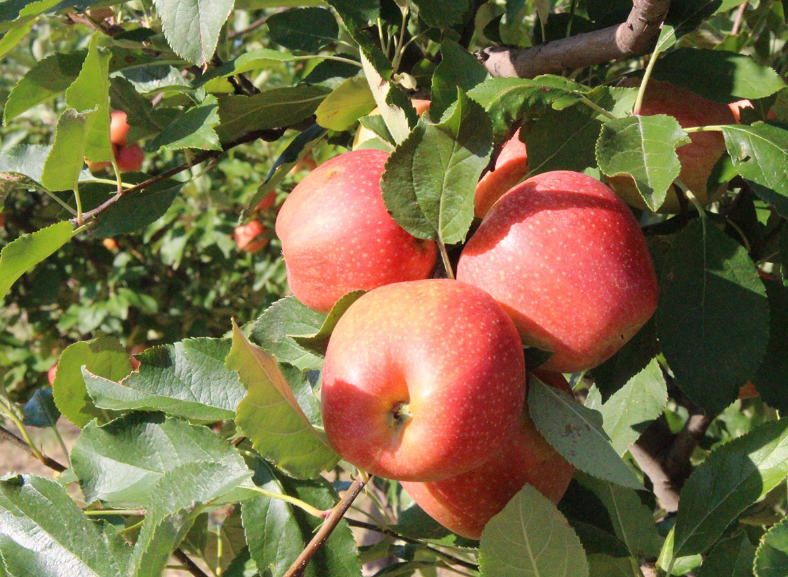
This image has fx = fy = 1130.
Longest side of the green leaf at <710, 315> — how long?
8.0 cm
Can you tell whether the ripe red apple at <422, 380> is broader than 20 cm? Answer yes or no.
no
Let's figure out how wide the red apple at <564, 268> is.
7.1 cm
